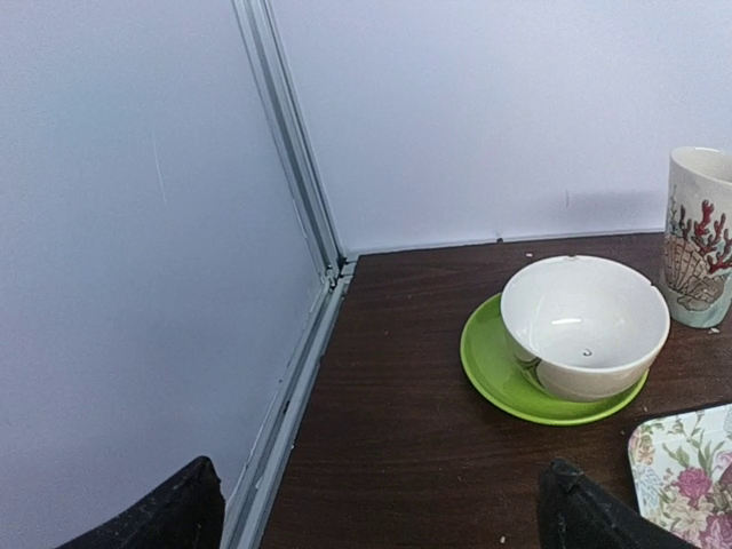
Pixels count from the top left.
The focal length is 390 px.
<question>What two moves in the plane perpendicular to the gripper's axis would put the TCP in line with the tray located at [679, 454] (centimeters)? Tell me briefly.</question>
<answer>Go 19.5 cm right and 8.7 cm down.</answer>
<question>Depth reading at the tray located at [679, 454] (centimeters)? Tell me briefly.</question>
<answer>I'd say 17.9 cm.</answer>
